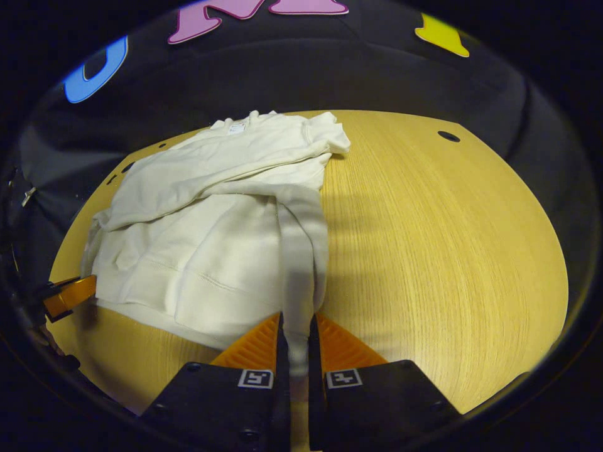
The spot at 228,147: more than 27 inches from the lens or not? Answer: no
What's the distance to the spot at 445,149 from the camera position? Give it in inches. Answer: around 11.6 inches
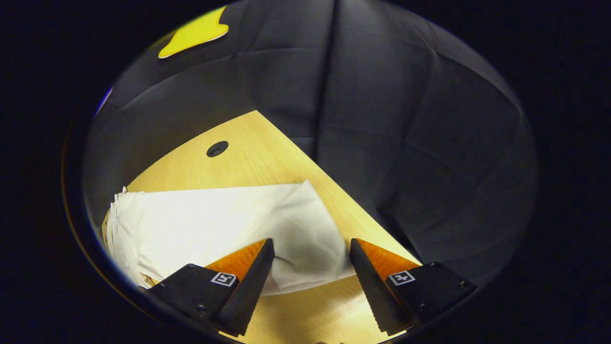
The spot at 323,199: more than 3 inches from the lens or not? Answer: yes
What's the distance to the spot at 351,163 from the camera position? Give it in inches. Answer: around 19.8 inches
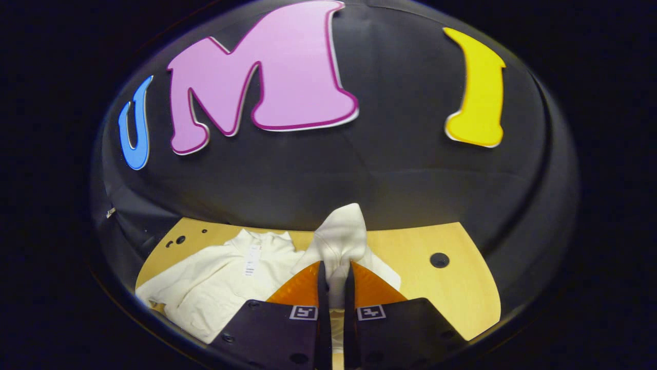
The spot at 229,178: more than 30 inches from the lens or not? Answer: no
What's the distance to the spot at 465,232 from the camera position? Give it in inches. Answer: around 14.1 inches
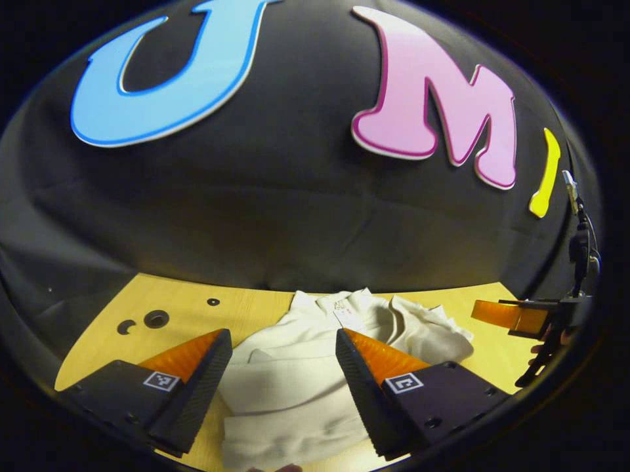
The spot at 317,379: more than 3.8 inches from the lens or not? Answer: yes
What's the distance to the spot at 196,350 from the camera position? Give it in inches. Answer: around 3.6 inches
